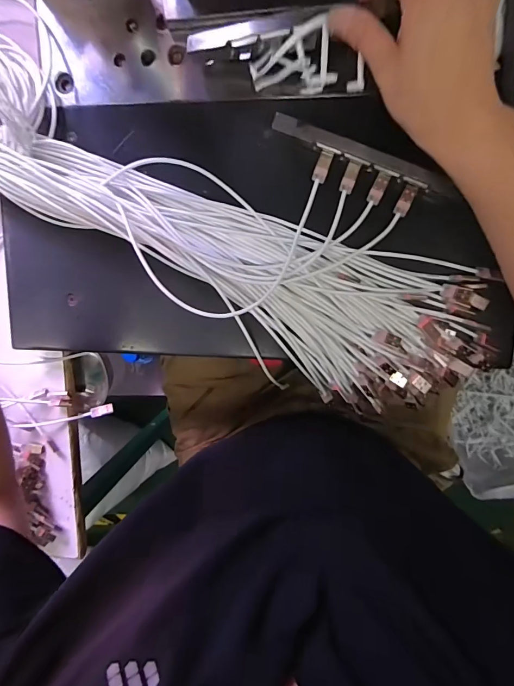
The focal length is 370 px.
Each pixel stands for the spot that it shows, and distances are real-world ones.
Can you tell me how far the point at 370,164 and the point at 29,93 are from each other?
1.131ft

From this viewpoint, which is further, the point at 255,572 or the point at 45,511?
the point at 45,511

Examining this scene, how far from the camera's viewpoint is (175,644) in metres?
0.237

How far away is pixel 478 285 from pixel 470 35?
19.7 cm

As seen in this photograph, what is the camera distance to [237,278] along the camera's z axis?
14.25 inches

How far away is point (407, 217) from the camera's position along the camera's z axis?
353 millimetres

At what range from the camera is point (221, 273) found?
0.366 m

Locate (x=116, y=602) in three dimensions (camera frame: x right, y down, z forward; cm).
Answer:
(-10.1, 18.7, 26.7)

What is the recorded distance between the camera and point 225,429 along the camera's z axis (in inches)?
22.49

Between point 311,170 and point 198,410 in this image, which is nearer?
point 311,170

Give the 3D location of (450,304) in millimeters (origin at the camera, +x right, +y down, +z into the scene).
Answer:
(189, -37, 360)

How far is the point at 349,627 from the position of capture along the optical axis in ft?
0.766

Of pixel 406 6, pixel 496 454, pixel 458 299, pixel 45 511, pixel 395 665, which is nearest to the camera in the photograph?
pixel 395 665

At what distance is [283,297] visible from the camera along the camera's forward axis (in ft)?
1.206

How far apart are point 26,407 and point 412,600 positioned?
465mm

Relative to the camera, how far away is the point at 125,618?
255 mm

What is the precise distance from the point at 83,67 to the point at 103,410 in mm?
457

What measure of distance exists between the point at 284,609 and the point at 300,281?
0.267 m

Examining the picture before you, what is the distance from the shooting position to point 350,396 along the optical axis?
0.392 metres

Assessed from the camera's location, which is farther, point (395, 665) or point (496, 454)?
point (496, 454)

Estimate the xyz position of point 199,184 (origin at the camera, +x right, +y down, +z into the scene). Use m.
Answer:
(-0.060, -0.167, 0.389)

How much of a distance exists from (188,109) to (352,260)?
21.9 centimetres

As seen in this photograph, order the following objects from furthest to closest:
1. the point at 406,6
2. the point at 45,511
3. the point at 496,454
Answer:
the point at 496,454 → the point at 45,511 → the point at 406,6
